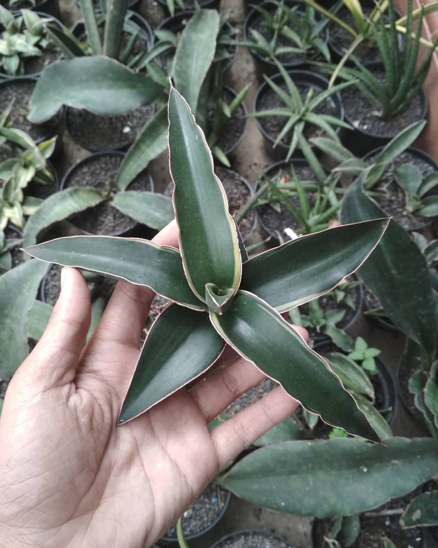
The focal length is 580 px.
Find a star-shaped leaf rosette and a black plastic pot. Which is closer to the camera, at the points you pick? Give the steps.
Star-shaped leaf rosette: pixel (226, 287), depth: about 27.8 cm
Black plastic pot: pixel (134, 224), depth: about 47.6 cm
Depths: 27.8 < 47.6
Closer to the camera: star-shaped leaf rosette
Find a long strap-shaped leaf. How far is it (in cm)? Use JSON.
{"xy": [200, 206], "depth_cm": 27.2}
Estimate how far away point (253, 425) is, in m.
0.338
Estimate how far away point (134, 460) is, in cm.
30.6
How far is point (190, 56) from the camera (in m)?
0.432
